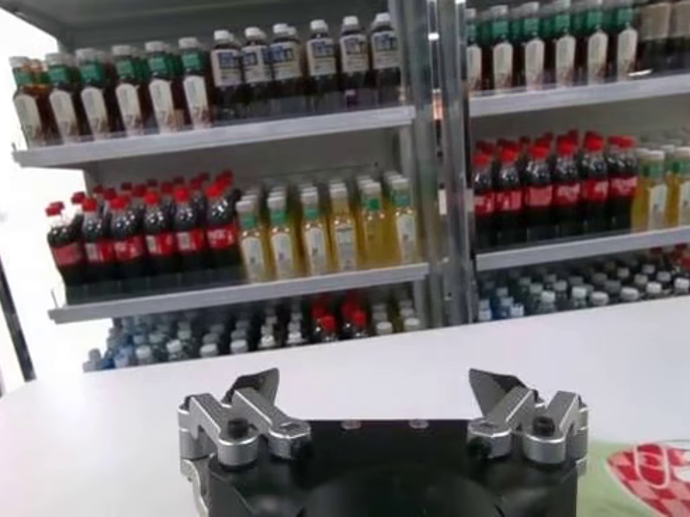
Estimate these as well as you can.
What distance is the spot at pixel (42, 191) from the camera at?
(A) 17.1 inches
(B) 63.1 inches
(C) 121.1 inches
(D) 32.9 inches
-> (B)
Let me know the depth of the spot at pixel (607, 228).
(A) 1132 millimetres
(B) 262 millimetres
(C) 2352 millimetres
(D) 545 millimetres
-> (A)
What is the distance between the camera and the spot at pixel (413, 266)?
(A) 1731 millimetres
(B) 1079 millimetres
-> (B)
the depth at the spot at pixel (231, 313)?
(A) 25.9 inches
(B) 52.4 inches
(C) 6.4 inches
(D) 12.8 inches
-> (B)
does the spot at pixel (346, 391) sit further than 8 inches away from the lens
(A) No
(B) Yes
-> (B)
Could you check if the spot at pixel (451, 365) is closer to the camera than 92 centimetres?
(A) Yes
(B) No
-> (A)
